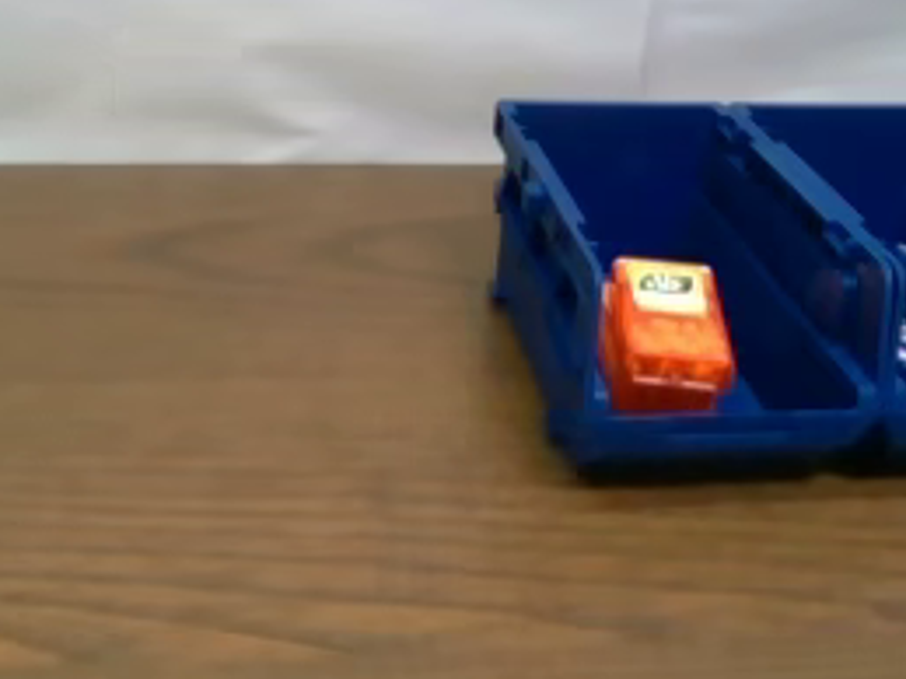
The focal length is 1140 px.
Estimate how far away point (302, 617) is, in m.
0.334
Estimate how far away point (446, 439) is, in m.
0.409
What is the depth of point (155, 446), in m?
0.400
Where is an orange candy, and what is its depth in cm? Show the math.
Position in the image: (669, 355)
Endpoints: (603, 334), (725, 334)
Span in the image = 725 - 603 = 122 px
Physical span ≈ 4.1 cm
Depth = focal length × physical span / span in the image = 1140 × 4.1 / 122 = 38.3 cm
